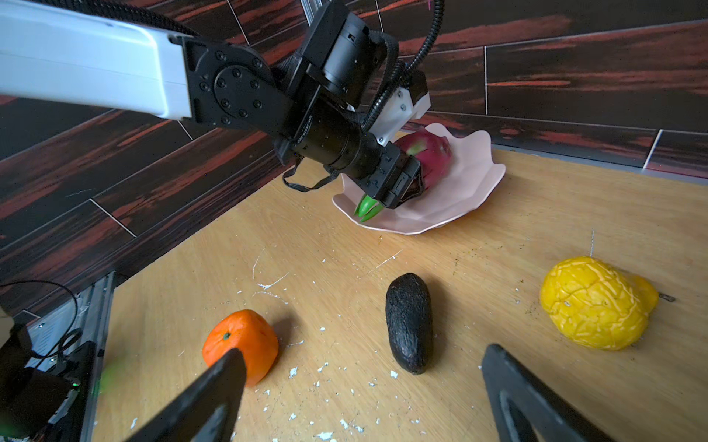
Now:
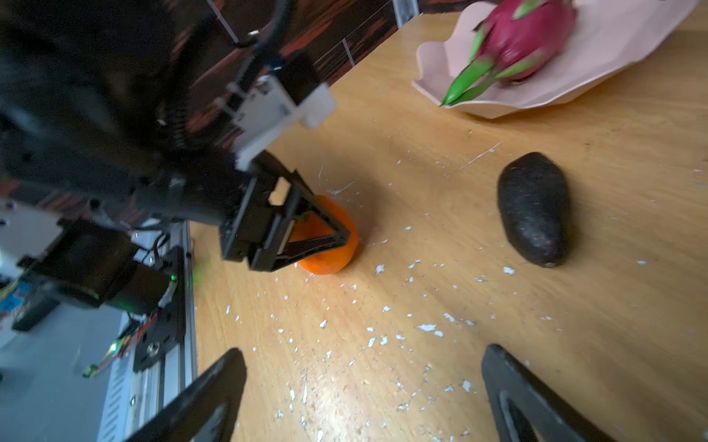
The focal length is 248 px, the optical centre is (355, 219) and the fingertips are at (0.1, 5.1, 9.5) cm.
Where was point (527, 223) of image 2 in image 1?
[397, 338]
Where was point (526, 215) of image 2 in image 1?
[397, 331]
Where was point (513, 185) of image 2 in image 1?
[390, 303]
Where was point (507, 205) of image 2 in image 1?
[388, 318]
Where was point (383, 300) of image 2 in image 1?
[291, 406]
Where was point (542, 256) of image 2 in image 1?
[408, 367]
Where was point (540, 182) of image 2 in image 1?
[408, 302]
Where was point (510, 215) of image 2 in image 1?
[389, 328]
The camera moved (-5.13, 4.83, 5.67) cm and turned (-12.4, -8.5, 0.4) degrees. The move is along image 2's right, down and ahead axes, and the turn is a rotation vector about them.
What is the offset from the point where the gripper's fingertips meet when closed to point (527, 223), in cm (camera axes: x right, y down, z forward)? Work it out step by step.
Same point in image 1: (397, 338)
Lens distortion: small
Without the rotation = (397, 338) rotated by (12.4, 8.5, -0.4) degrees = (432, 280)
Parallax in x = 432 - 527 = -95 px
Pixels from centre = 432 - 355 = 77 px
Depth = (focal length * move right - pixels from centre * move ahead) / parallax = (248 * (-5.13) - 77 * 5.67) / (-95) = (-1272.24 - 436.59) / (-95) = -1708.83 / (-95) = 18.0 cm
Right of the camera = (x - centre x) * depth / focal length = (527 - 355) * 18.0 / 248 = 12.5 cm
Down from the camera = (y - centre y) * depth / focal length = (223 - 219) * 18.0 / 248 = 0.3 cm
From the fingertips = (right, down, depth) - fingertips = (12.5, 0.3, 18.0) - (0.1, 5.1, 9.5) = (12.4, -4.8, 8.5) cm
Between the fingers? no
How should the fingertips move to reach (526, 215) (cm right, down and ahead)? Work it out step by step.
Same point in image 1: (397, 331)
Lens distortion: small
Without the rotation = (397, 331) rotated by (12.4, 8.5, -0.4) degrees = (432, 274)
Parallax in x = 432 - 526 = -94 px
Pixels from centre = 432 - 355 = 77 px
Depth = (focal length * move right - pixels from centre * move ahead) / parallax = (248 * (-5.13) - 77 * 5.67) / (-94) = (-1272.24 - 436.59) / (-94) = -1708.83 / (-94) = 18.2 cm
Right of the camera = (x - centre x) * depth / focal length = (526 - 355) * 18.2 / 248 = 12.5 cm
Down from the camera = (y - centre y) * depth / focal length = (215 - 219) * 18.2 / 248 = -0.3 cm
From the fingertips = (right, down, depth) - fingertips = (12.5, -0.3, 18.2) - (0.1, 5.1, 9.5) = (12.4, -5.4, 8.7) cm
Between the fingers? no
